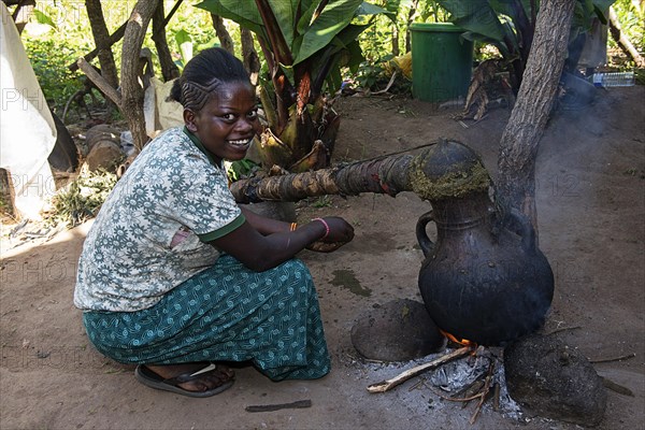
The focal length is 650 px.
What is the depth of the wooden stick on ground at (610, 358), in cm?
297.4
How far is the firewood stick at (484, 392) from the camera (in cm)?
261.9
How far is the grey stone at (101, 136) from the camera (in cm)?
612.1
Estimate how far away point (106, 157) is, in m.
5.668
